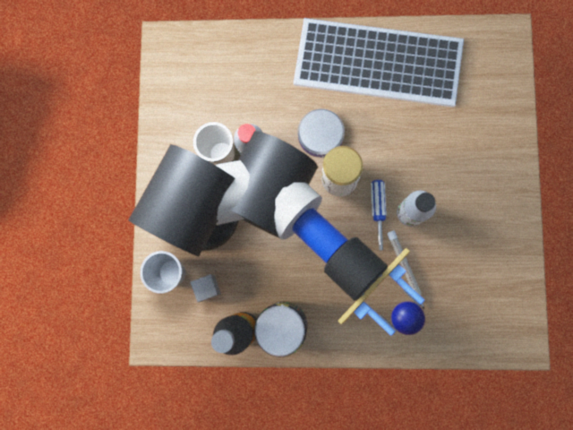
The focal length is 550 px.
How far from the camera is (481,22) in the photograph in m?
1.040

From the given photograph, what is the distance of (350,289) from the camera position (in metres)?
0.707

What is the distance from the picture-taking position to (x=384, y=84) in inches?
40.05

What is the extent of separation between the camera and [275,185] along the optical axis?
72.5 cm

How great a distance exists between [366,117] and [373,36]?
153 millimetres

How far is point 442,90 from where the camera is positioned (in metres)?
1.014

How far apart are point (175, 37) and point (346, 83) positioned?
0.345 meters

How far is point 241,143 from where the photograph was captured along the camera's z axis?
925mm

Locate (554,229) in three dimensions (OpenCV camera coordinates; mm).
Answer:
(888, 49, 1821)

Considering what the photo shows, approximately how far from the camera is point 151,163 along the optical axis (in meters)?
1.039

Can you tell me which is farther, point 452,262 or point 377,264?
point 452,262

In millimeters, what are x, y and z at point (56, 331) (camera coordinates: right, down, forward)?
(-777, 392, 1862)

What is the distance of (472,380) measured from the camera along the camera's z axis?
1775mm

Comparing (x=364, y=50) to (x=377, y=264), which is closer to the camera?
(x=377, y=264)

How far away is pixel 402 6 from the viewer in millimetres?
1943

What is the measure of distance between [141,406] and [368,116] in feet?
4.265

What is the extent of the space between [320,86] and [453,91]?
0.244 metres

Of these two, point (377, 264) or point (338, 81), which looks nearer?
point (377, 264)

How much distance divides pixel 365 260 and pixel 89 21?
1708 mm

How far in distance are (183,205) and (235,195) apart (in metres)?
0.073

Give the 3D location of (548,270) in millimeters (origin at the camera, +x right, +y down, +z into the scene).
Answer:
(860, 181, 1806)
